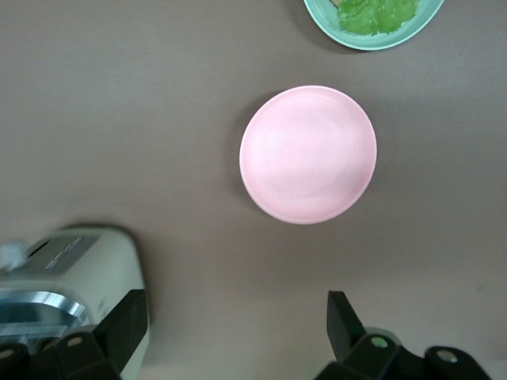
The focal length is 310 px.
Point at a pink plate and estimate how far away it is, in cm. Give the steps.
Location: (309, 150)
Edges: (307, 86), (307, 223)
Size in the image = 223 - 86 = 137 px
Physical size: about 19.9 cm
Distance = focal length * physical size / size in the image = 310 * 19.9 / 137 = 45.0 cm
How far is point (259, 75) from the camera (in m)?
0.427
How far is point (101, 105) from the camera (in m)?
0.426
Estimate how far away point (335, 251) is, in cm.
51.8
